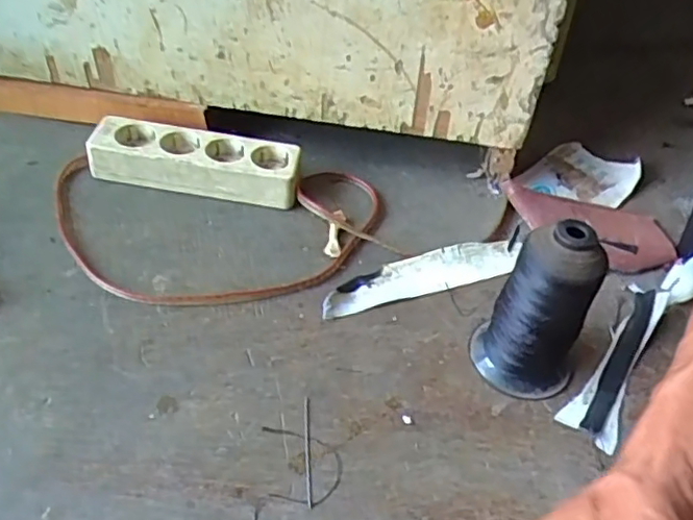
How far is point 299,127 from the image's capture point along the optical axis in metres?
0.64

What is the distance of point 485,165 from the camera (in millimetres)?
673

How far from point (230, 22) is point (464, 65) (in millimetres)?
212

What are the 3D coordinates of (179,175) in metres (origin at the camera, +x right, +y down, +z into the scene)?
(-0.155, -0.079, 0.587)

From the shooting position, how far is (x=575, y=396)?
0.49 metres

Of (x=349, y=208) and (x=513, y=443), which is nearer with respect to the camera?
(x=513, y=443)

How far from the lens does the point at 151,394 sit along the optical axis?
1.484ft

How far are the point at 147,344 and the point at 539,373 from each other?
11.91 inches

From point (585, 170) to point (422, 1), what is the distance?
0.29 m

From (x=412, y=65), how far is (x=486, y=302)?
225 mm

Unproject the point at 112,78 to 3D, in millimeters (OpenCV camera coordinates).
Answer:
(-233, -180, 625)

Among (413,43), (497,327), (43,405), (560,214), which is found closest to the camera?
(43,405)

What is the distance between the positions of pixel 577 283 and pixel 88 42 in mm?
488

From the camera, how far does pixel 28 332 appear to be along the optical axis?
480 mm

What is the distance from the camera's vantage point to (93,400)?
0.44m

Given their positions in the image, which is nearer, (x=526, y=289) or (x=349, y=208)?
(x=526, y=289)

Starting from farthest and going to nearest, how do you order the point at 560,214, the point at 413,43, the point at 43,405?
the point at 560,214 > the point at 413,43 > the point at 43,405

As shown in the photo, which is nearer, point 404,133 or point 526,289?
point 526,289

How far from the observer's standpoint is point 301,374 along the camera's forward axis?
1.584ft

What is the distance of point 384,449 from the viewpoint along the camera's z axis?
443 mm

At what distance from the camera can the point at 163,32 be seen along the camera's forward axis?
1.905 feet

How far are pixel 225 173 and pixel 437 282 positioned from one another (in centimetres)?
21.8

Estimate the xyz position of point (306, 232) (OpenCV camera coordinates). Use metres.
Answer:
(-0.037, -0.025, 0.587)
